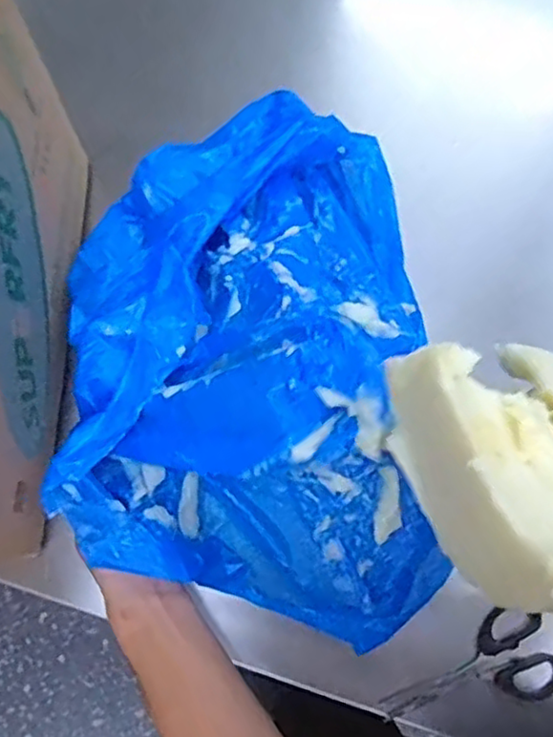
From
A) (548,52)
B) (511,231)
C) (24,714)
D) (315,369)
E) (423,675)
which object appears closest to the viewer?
(315,369)

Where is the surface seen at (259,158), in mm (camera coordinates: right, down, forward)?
(-14, -171, 546)

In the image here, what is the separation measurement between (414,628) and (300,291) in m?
0.28

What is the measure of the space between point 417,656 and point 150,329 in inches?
12.97

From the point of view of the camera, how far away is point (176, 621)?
43.6cm

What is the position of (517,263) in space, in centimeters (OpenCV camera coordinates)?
(35.4, -15.4, 99.0)

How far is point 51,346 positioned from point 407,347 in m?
0.28

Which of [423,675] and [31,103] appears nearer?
[31,103]

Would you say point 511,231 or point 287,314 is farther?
point 511,231

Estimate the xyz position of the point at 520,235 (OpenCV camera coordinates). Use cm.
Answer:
(35.0, -19.1, 96.7)

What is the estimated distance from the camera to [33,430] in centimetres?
47.8

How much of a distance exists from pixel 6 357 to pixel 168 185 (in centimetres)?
21.0

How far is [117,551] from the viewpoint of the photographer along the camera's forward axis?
43.3 centimetres

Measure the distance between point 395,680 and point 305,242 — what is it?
351 millimetres

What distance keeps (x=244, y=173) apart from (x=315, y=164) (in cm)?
6.8

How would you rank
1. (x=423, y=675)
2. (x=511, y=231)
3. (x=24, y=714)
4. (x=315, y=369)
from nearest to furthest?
(x=315, y=369) < (x=423, y=675) < (x=511, y=231) < (x=24, y=714)

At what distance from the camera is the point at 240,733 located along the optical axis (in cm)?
39.0

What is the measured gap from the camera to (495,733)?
504mm

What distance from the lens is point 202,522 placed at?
1.663 feet

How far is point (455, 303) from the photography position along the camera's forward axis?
1.06 meters

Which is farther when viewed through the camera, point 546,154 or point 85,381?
point 546,154

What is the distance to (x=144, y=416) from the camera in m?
0.48

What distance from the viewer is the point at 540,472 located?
0.32 meters
